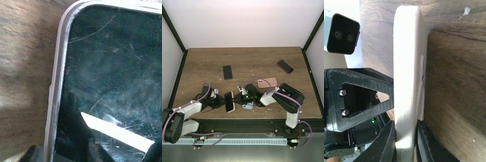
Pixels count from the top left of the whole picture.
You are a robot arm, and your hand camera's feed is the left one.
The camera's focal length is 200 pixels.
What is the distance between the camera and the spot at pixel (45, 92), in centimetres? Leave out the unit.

9.8

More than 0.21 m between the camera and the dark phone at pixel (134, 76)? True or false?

False.

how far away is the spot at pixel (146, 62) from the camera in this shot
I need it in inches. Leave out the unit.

3.8

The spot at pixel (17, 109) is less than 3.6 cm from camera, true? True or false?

False.

